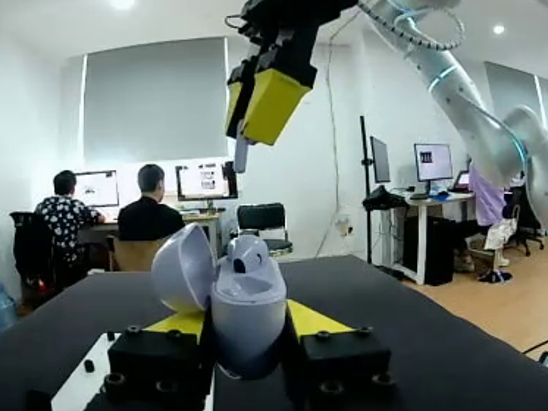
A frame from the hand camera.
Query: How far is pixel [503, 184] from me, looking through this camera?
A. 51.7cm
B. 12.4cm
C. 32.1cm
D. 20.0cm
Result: A
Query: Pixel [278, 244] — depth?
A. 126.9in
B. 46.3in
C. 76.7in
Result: C
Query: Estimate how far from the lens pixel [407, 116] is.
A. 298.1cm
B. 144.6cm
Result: A
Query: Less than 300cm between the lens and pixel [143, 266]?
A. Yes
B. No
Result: A
